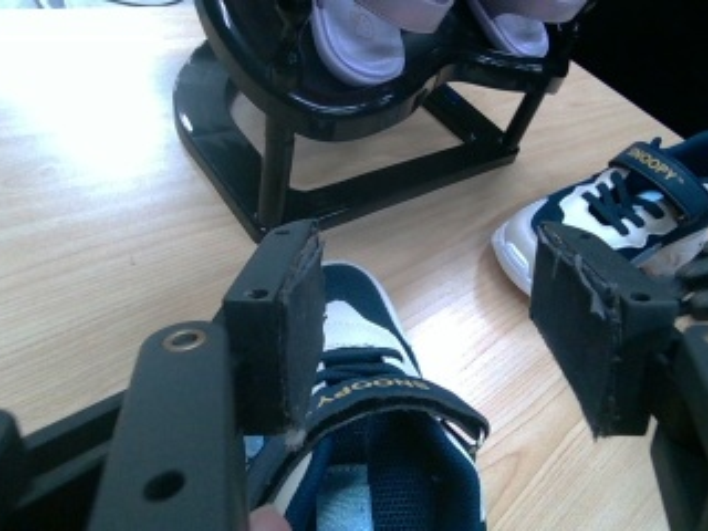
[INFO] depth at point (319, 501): 17.1 cm
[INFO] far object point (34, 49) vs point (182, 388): Point (34, 49)
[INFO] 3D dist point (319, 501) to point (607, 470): 18.0 cm
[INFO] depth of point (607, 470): 25.7 cm
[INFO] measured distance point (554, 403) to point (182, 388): 26.4 cm
